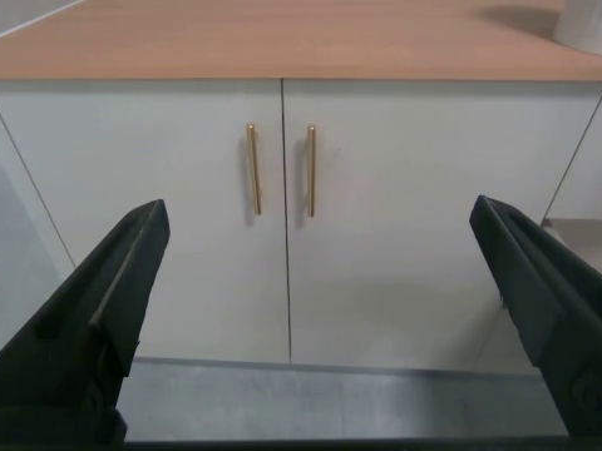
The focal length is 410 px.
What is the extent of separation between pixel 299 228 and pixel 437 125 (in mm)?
264

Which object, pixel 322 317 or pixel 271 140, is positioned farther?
pixel 322 317

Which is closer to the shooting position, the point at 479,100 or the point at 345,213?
the point at 479,100

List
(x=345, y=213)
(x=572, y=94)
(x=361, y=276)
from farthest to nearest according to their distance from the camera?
1. (x=361, y=276)
2. (x=345, y=213)
3. (x=572, y=94)

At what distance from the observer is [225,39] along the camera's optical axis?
0.596m

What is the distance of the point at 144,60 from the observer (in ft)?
1.694

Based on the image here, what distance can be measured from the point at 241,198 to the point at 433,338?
52.0cm

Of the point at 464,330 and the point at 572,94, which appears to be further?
the point at 464,330

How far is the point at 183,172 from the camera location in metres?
0.613

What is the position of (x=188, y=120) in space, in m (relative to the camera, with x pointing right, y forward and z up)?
(-0.152, 0.558, 0.143)

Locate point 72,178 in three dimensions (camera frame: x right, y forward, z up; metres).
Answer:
(-0.354, 0.628, 0.073)

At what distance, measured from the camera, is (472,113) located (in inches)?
21.23

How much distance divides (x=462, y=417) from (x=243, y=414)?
50.8 centimetres

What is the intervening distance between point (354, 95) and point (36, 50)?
0.444 meters

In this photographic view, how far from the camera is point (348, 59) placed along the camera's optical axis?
509 mm

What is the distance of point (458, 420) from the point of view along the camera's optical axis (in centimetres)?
94.2

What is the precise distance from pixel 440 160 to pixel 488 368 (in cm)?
59.2

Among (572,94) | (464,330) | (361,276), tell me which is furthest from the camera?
(464,330)

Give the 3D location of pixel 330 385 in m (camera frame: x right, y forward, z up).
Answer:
(0.074, 0.996, -0.391)

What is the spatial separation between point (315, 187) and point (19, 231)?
0.493 m

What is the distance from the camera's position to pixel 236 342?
2.937ft

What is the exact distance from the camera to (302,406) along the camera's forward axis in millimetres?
962

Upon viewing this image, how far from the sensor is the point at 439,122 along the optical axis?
54.8 cm
